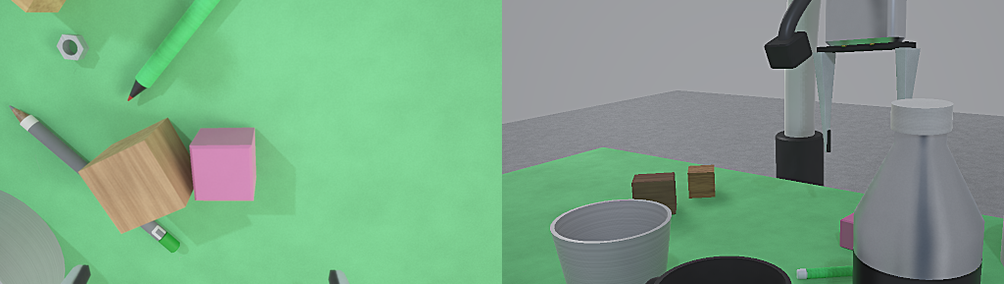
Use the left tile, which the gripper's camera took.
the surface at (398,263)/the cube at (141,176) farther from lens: the surface at (398,263)
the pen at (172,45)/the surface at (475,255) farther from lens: the surface at (475,255)
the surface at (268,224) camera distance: 9 in
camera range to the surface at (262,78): 8 in
